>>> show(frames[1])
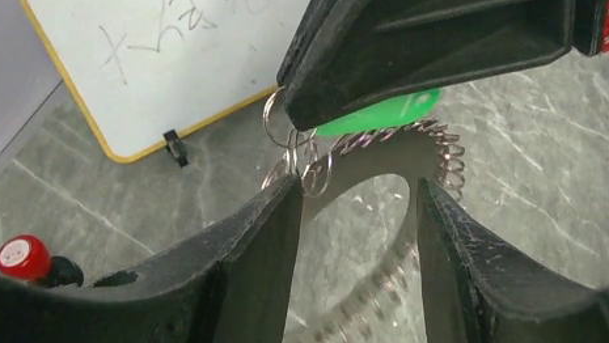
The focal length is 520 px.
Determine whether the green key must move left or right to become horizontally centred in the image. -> left
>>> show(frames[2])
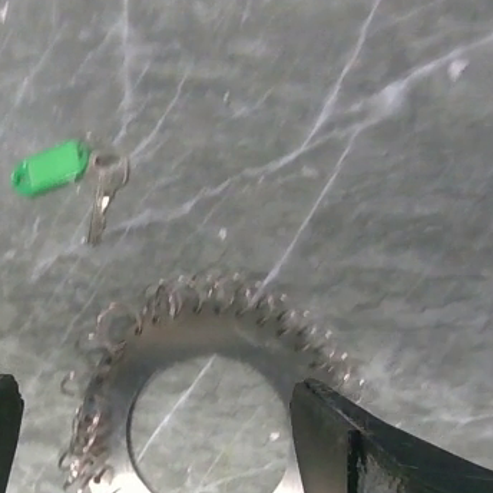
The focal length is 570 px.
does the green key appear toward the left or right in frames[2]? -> left
